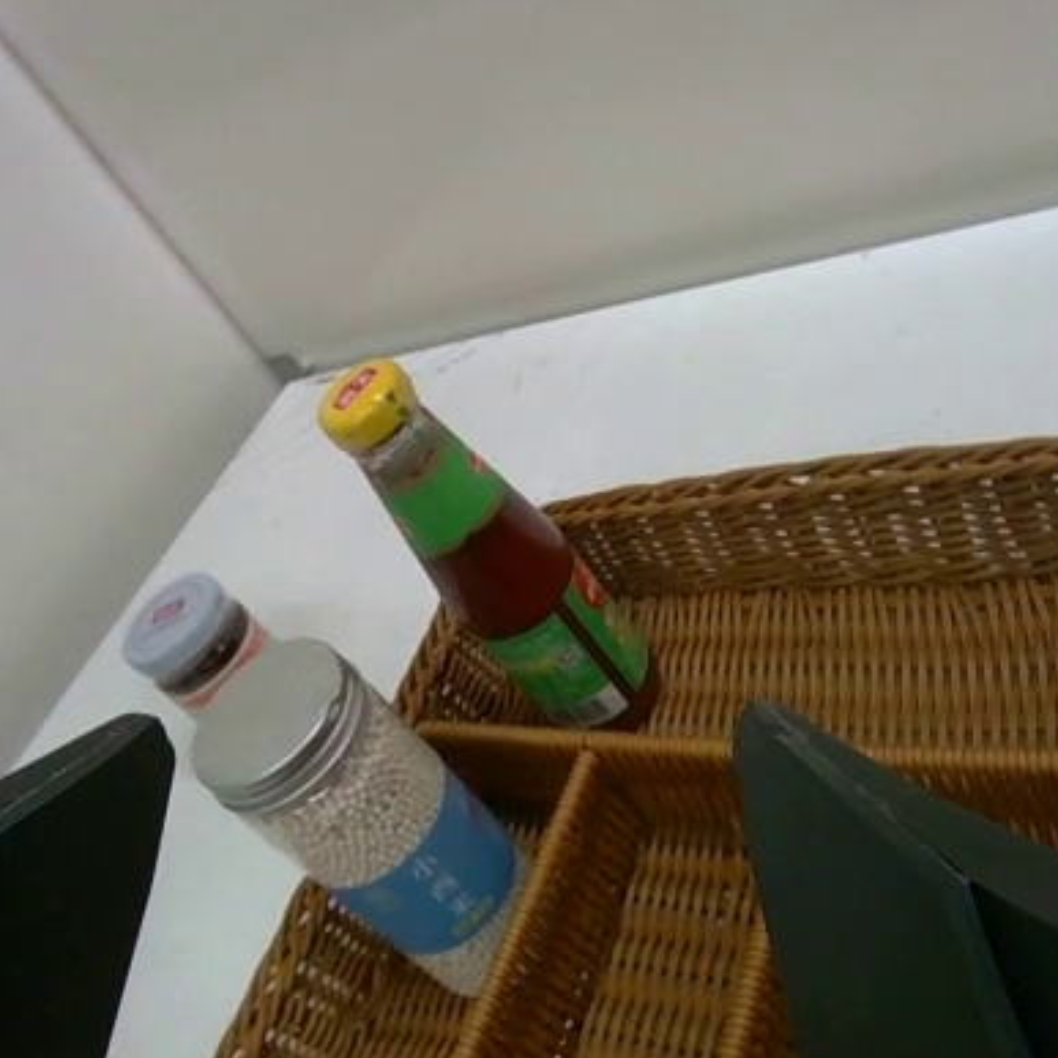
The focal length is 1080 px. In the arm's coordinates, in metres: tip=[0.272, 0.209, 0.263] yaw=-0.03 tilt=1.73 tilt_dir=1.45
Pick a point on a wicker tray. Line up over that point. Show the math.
Wicker tray: at (982, 611)
Going straight down, the gripper lands: below the image
Error right in the image ≈ 0.083 m
Error up in the image ≈ 0.198 m
Image right, in the arm's axes = (cos(yaw), sin(yaw)) = (cos(-0.03), sin(-0.03)) = (1.000, -0.030)
Image up, in the arm's axes = (-sin(yaw), cos(yaw)) = (0.030, 1.000)
Move = error right × image right + error up × image up = 0.083 × (1.000, -0.030) + 0.198 × (0.030, 1.000) = (0.089, 0.196) m
Goal = tip + move = (0.272, 0.209) + (0.089, 0.196) = (0.361, 0.405) m
Distance to move = √(0.089² + 0.196²) = 0.215 m
Already lined up (within 0.02 m)? 0.215 ≥ 0.02, so no
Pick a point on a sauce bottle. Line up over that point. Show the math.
Sauce bottle: at (496, 556)
Going straight down, the gripper lands: below the image
Error right in the image ≈ -0.057 m
Error up in the image ≈ 0.201 m
Image right, in the arm's axes = (cos(yaw), sin(yaw)) = (cos(-0.03), sin(-0.03)) = (1.000, -0.030)
Image up, in the arm's axes = (-sin(yaw), cos(yaw)) = (0.030, 1.000)
Move = error right × image right + error up × image up = -0.057 × (1.000, -0.030) + 0.201 × (0.030, 1.000) = (-0.051, 0.203) m
Goal = tip + move = (0.272, 0.209) + (-0.051, 0.203) = (0.221, 0.412) m
Distance to move = √((-0.051)² + 0.203²) = 0.209 m
Already lined up (within 0.02 m)? 0.209 ≥ 0.02, so no
